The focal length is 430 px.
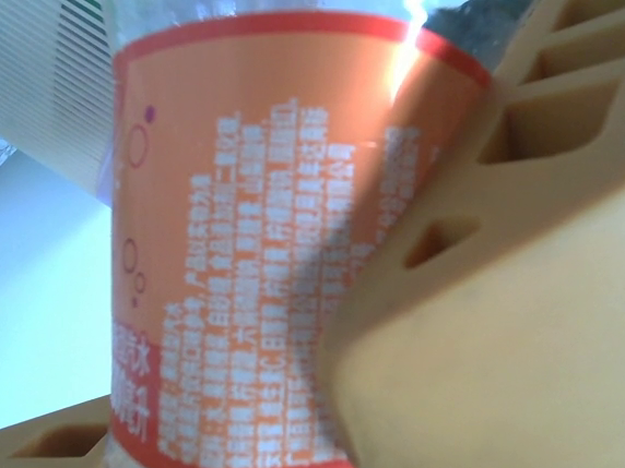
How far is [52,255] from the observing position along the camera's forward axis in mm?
638

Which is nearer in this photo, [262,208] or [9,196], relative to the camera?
[262,208]

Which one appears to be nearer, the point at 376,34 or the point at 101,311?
the point at 376,34

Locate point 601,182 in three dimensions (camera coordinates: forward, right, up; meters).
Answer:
(0.034, 0.023, 0.004)

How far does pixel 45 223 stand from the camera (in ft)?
2.136

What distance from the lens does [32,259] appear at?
628mm

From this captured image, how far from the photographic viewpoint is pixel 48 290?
0.619 metres

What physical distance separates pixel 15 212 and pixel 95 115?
17.99 inches

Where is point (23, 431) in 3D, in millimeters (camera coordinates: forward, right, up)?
(68, -46, -31)

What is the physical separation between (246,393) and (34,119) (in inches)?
13.78

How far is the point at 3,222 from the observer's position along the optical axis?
63.4cm

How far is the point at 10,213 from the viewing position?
2.101ft

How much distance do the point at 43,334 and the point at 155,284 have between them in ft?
2.175

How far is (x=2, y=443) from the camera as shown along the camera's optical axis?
65mm

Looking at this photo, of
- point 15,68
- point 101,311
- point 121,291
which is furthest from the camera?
point 101,311

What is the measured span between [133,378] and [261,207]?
2.9cm

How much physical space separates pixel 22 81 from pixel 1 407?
1.506 ft

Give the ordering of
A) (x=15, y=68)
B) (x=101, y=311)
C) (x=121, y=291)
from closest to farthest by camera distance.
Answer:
(x=121, y=291) → (x=15, y=68) → (x=101, y=311)

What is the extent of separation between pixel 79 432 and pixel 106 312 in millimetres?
624

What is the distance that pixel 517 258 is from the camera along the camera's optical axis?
0.116 feet

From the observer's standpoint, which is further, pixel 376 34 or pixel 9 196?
pixel 9 196

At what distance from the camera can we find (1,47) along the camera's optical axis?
11.50 inches

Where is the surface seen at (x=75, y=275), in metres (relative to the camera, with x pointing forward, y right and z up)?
(0.637, -0.347, -0.061)
